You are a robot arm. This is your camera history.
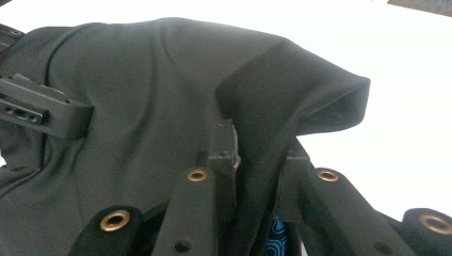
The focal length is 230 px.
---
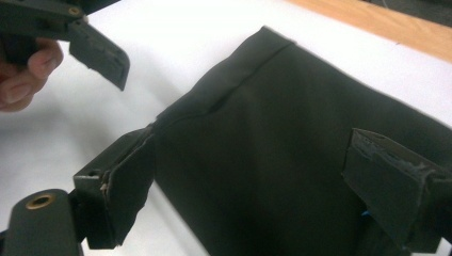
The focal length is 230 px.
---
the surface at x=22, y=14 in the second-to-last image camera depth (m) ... 0.308
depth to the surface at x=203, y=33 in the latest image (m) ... 0.312
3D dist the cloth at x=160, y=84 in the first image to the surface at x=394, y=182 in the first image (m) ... 0.158
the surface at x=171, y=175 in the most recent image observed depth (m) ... 0.185
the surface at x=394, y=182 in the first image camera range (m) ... 0.151
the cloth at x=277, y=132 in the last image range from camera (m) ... 0.196
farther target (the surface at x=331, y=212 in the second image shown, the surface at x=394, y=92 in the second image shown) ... surface at x=394, y=92 in the second image shown
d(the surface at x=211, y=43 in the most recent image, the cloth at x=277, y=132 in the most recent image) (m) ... 0.163
